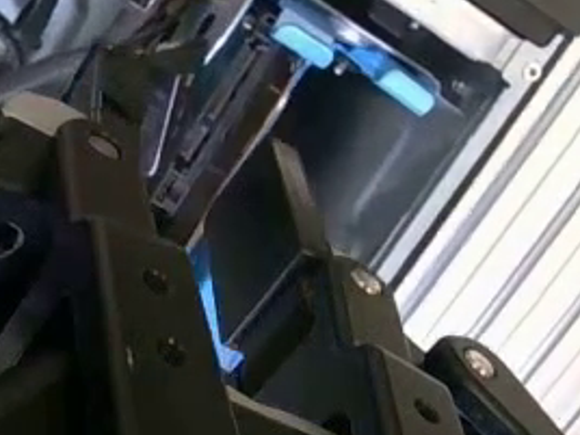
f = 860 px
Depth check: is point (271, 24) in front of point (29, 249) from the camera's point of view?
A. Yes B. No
B
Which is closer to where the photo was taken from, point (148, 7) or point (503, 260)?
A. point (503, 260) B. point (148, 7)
B
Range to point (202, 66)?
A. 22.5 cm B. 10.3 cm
A
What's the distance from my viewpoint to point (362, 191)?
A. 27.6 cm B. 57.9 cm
A
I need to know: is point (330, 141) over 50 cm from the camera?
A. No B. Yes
A
